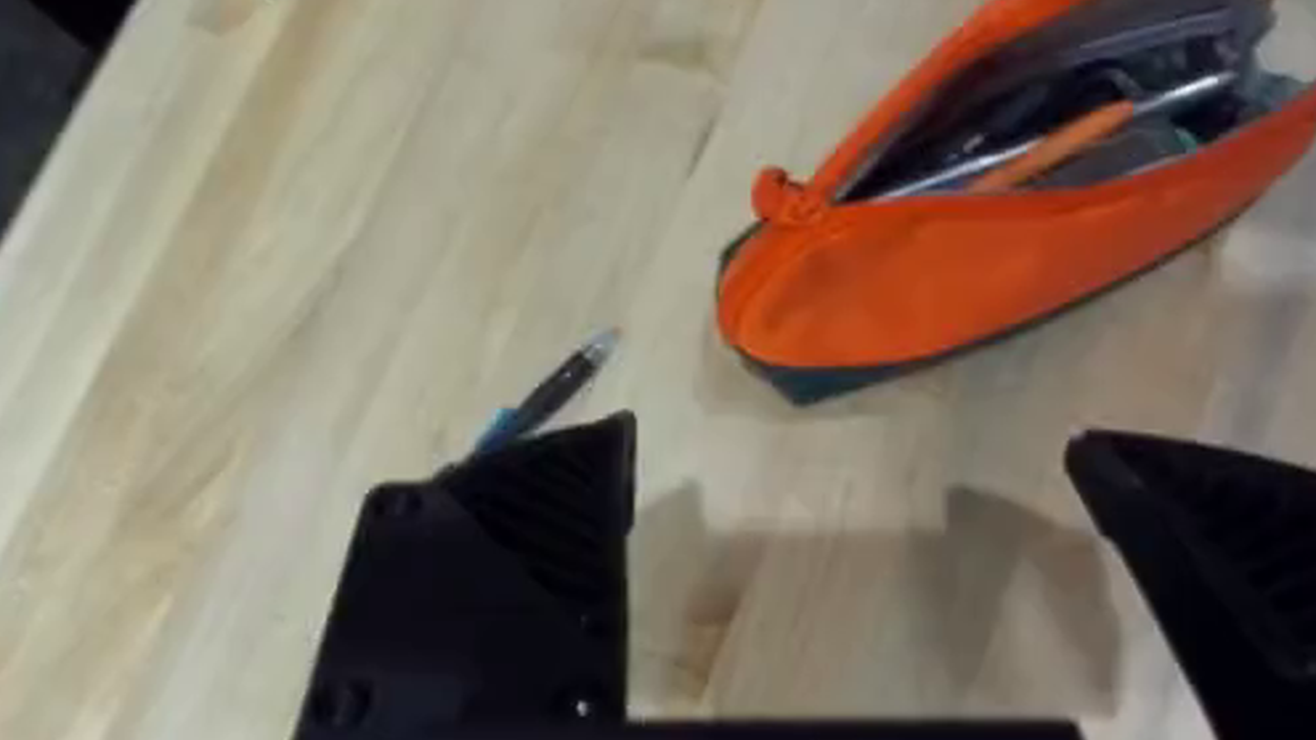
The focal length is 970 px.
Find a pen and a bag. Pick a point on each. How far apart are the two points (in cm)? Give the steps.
Pen: pixel (529, 412), depth ~ 41.2 cm
Bag: pixel (1089, 128), depth ~ 35.7 cm
Offset across the image ~ 23.8 cm
Depth offset = 41.2 - 35.7 = 5.5 cm
Total distance = sqrt(offset across the image**2 + depth offset**2) = sqrt(23.8**2 + 5.5**2) = 24.4 cm
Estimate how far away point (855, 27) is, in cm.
43.7
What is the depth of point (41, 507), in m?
0.447
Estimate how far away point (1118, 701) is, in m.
0.351
